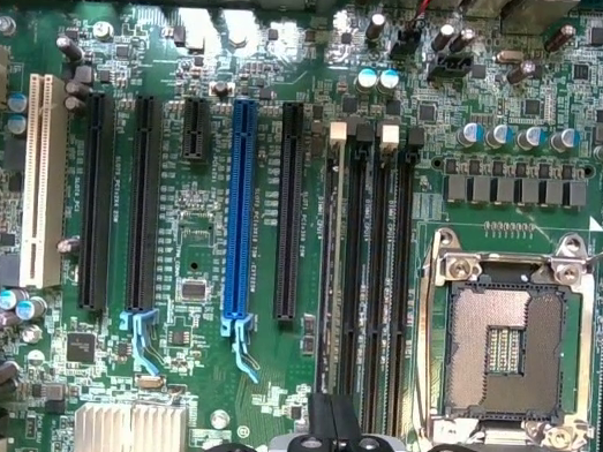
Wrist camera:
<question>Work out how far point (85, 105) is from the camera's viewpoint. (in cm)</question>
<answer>Somewhere near 19.0 centimeters.</answer>
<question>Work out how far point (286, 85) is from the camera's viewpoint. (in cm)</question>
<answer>Somewhere near 19.9 centimeters.</answer>
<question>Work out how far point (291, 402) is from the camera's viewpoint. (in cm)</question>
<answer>Somewhere near 19.4 centimeters.</answer>
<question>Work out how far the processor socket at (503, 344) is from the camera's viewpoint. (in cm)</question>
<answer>Somewhere near 19.5 centimeters.</answer>
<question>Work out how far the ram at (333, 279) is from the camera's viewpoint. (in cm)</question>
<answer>Somewhere near 19.5 centimeters.</answer>
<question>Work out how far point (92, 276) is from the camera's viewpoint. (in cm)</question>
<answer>Somewhere near 18.6 centimeters.</answer>
